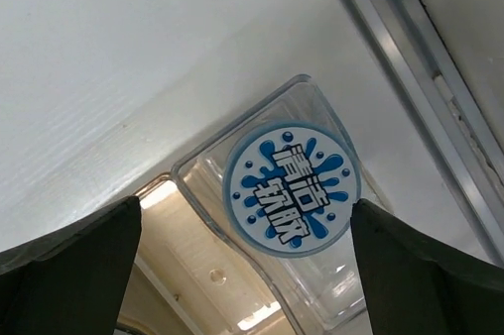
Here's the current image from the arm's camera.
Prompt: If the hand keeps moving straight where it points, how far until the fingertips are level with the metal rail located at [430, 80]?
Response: 148 millimetres

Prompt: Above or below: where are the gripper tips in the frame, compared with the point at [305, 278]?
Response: Above

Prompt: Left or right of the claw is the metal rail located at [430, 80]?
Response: Right

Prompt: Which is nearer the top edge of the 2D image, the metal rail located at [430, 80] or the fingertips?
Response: The metal rail located at [430, 80]

